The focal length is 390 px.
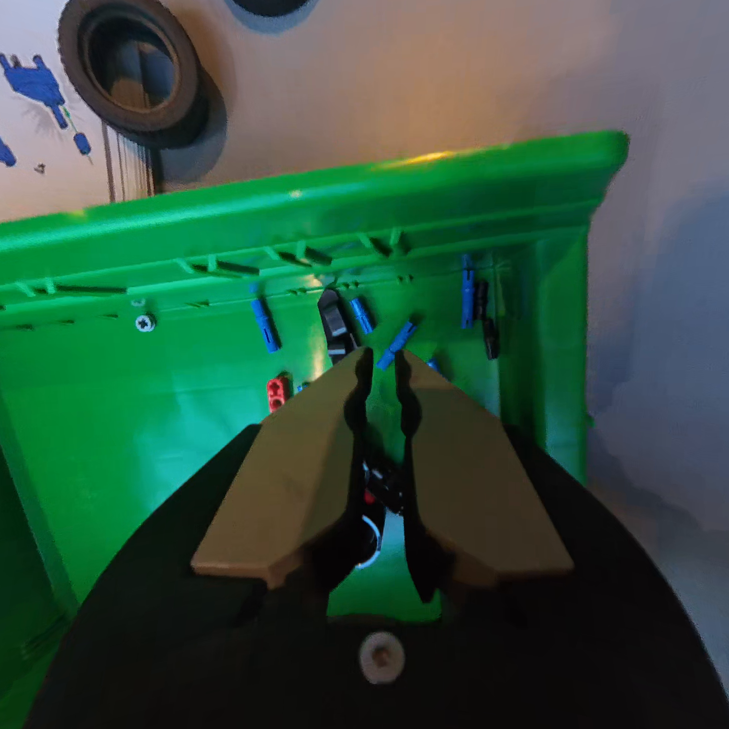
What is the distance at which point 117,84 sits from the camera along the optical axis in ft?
0.532

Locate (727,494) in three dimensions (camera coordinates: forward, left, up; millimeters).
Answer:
(161, -165, -59)

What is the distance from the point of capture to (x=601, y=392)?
6.41 inches

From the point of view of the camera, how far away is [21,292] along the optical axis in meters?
0.120

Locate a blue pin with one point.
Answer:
[396, 344]

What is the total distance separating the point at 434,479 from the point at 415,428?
0.074ft

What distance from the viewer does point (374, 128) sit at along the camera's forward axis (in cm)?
16.1

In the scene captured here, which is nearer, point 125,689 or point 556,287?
point 125,689

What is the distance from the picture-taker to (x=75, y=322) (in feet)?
0.639

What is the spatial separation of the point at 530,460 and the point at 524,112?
0.138m

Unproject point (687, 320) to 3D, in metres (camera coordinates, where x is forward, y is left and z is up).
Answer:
(0.152, -0.134, 0.017)

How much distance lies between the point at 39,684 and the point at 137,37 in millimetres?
308

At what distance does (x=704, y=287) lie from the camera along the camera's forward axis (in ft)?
0.489

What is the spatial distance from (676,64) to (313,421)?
17.9 cm

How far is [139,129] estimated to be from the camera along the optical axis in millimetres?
148

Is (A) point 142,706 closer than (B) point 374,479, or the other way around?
(A) point 142,706

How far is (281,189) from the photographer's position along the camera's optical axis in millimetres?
70

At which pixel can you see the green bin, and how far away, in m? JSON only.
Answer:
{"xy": [274, 212], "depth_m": 0.074}

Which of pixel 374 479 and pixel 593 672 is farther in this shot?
pixel 374 479
